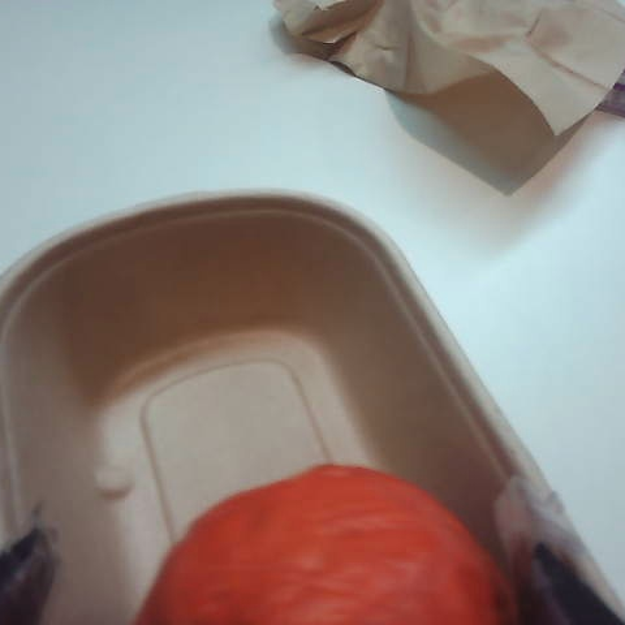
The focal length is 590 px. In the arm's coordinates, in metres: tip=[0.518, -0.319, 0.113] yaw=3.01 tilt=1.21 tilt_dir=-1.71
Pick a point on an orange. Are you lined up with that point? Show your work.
Orange: pixel (331, 547)
Spot straight below the gripper: (276, 550)
Offset right in the picture ≈ 0.008 m
Offset up in the picture ≈ 0.000 m
Picture right, in the arm's axes = (cos(yaw), sin(yaw)) = (cos(3.01), sin(3.01)) = (-0.991, 0.131)
Picture up, in the arm's axes = (-sin(yaw), cos(yaw)) = (-0.131, -0.991)
Move = offset right × picture right + offset up × picture up = 0.008 × (-0.991, 0.131) + 0.000 × (-0.131, -0.991) = (-0.008, 0.001) m
Target = tip + move = (0.518, -0.319) + (-0.008, 0.001) = (0.510, -0.318) m
Distance to move = √((-0.008)² + 0.001²) = 0.008 m
Lined up (within 0.02 m)? 0.008 < 0.02, so yes
